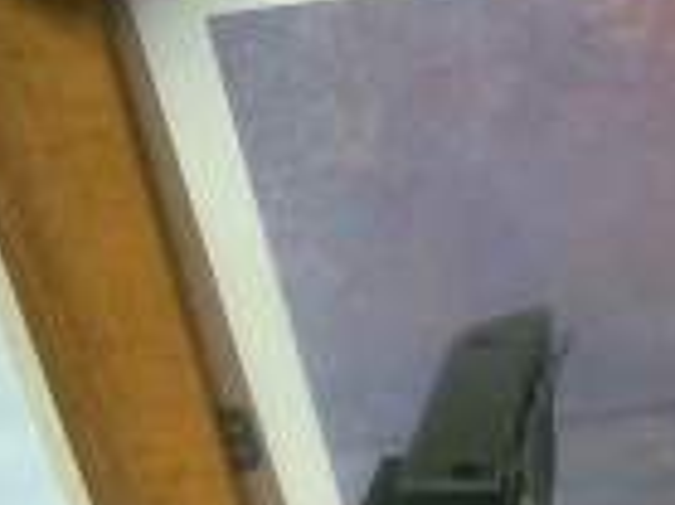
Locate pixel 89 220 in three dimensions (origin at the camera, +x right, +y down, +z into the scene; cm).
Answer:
(-3.4, -0.4, 16.3)

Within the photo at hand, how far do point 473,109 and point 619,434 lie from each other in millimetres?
62

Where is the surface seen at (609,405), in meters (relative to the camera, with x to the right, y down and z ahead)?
(0.045, 0.025, 0.171)

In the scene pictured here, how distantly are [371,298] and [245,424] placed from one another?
3.1cm

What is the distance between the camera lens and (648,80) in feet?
0.467

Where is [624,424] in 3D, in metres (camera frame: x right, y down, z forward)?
(0.048, 0.029, 0.172)

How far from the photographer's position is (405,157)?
0.157 metres

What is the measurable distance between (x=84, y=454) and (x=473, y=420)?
0.358ft

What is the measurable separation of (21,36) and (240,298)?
0.161 ft

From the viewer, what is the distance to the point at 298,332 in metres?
0.174

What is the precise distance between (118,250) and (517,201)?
59 mm

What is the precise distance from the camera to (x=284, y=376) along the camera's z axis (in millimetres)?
177

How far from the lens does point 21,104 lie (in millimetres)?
152

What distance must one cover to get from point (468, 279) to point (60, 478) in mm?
74

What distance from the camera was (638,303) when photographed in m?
0.162

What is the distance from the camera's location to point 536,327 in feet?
0.343

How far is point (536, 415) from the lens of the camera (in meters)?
0.088

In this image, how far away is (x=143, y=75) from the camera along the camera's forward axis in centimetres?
15.4
